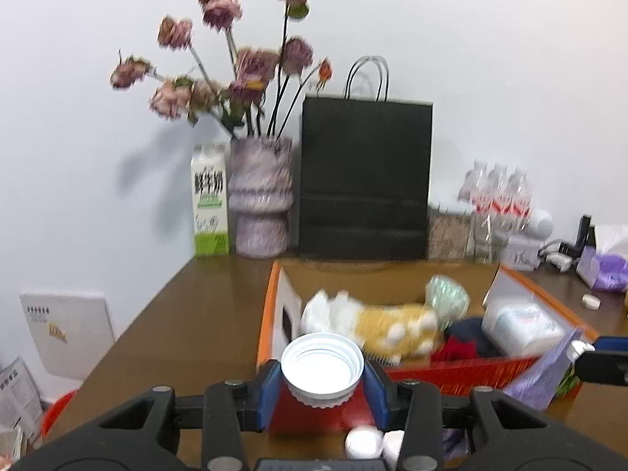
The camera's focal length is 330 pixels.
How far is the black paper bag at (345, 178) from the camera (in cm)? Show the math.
Physical span: about 25.6 cm
Edge pixels: (298, 176), (429, 183)
Apparent span = sqrt((429 - 298)^2 + (183 - 176)^2) = 131 px
Depth = focal length * physical span / apparent span = 330 * 25.6 / 131 = 64.5 cm
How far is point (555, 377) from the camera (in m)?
0.239
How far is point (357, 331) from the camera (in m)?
0.318
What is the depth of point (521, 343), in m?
0.264
